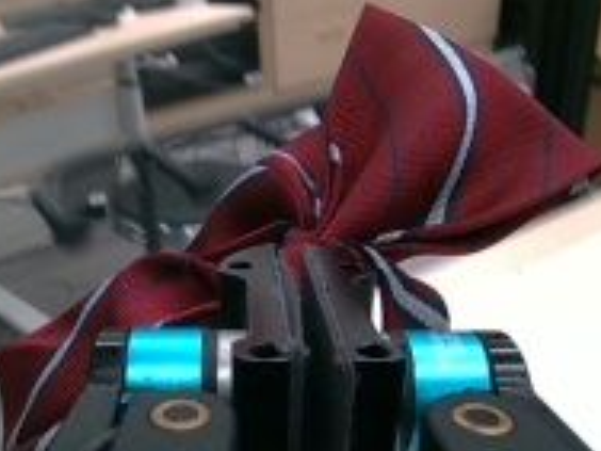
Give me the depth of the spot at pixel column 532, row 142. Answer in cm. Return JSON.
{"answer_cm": 13.8}
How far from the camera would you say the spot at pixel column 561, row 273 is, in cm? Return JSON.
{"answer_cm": 53.4}
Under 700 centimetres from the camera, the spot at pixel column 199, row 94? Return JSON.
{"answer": true}
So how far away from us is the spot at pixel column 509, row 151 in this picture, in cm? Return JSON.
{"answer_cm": 13.8}
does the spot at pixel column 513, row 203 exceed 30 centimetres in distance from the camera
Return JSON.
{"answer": false}
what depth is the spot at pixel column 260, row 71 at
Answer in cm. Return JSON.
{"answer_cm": 295.7}
